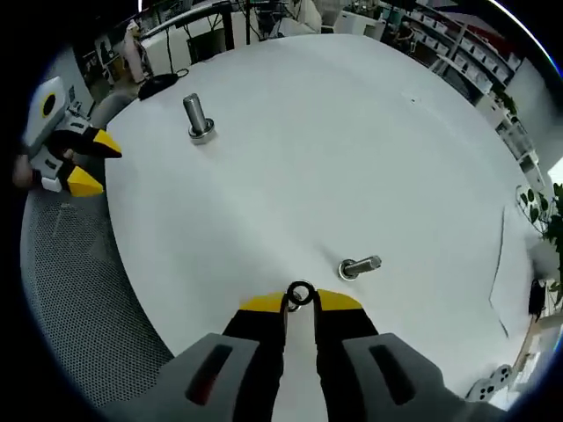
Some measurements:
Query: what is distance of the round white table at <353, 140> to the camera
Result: The camera is 23.2 centimeters from the round white table at <353, 140>.
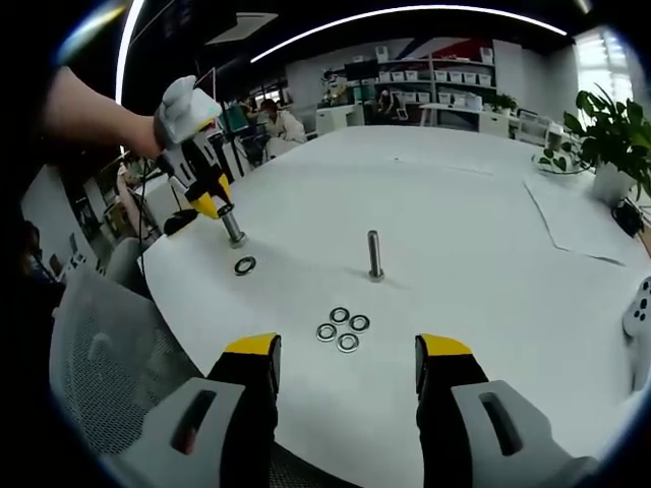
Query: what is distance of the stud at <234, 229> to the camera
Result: The camera is 31.8 centimeters from the stud at <234, 229>.
